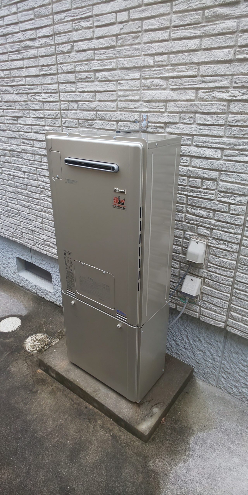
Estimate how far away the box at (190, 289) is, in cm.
125.0
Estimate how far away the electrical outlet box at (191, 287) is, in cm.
125.0
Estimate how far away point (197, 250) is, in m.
1.157
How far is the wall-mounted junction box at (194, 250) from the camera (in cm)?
117.5
